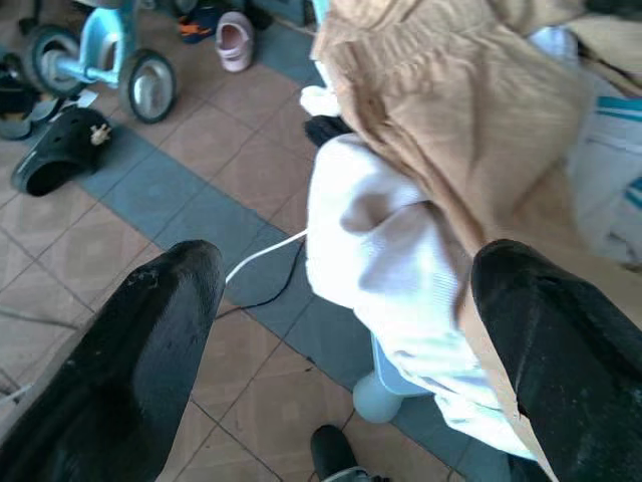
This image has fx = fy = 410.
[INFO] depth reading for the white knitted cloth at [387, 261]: 6.6 inches
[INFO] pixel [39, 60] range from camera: 38.3 inches
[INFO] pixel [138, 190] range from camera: 37.8 inches
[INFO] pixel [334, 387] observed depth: 31.3 inches
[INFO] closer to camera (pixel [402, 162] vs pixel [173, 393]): pixel [173, 393]
